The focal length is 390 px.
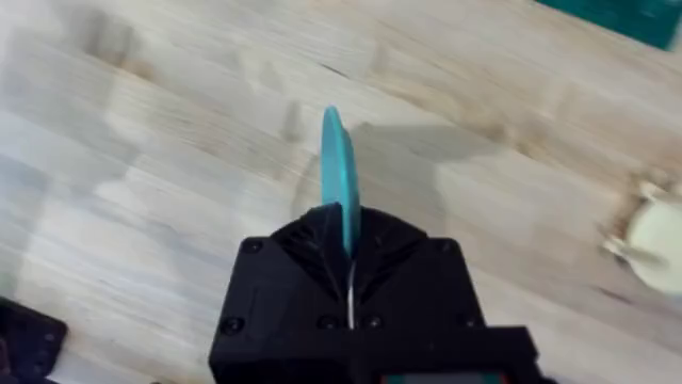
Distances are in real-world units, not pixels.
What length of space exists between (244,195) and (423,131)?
0.680 ft

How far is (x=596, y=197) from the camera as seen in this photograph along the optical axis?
1.413 feet

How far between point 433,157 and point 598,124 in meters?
0.182

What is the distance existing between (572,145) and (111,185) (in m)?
0.505

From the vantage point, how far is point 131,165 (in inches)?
16.71

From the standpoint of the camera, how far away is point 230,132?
1.382 ft

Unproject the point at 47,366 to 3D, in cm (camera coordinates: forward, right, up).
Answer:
(43.5, -33.4, -20.1)

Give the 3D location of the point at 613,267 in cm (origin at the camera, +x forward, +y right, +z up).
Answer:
(43.9, 30.2, -9.1)

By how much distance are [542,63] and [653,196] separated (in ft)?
0.605

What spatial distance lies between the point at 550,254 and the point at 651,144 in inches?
6.33

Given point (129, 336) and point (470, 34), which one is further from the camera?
point (129, 336)

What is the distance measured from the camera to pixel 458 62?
0.414 meters

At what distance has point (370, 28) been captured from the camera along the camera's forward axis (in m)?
0.410

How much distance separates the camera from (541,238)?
17.14 inches

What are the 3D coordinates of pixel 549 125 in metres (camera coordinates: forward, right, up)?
(0.422, 0.220, 0.066)

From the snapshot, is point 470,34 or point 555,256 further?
point 555,256

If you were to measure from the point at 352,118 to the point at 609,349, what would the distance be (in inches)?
15.62

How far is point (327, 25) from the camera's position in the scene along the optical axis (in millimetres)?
410

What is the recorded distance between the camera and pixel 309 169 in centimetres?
42.6

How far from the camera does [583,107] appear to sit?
1.377 feet

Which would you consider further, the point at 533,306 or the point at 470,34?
the point at 533,306
